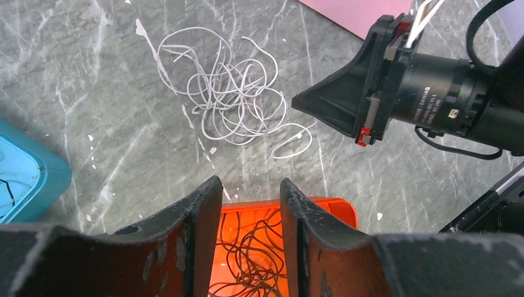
How far sideways must you move the gripper to be aligned with the orange tray at (261, 207) (m)? -> right: 0.005
Sideways move to line up with the blue tray at (46, 169), please. In m, please. -> left: 0.174
The orange tray at (261, 207) — how far ahead of the fingertips along the approach axis (m)? Leave out the unit. -> 0.043
Along the gripper's pointing direction, how far is the fingertip plane from the blue tray at (46, 169) (m)? Leave out the unit. -> 0.044
